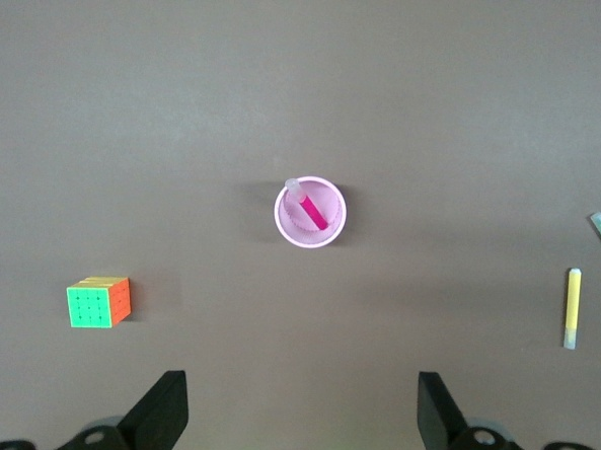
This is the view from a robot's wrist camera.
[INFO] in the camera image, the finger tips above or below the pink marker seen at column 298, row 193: Below.
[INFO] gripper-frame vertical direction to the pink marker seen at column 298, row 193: Up.
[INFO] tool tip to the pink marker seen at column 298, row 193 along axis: 33 cm.
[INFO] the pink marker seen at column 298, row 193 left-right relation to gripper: Left.
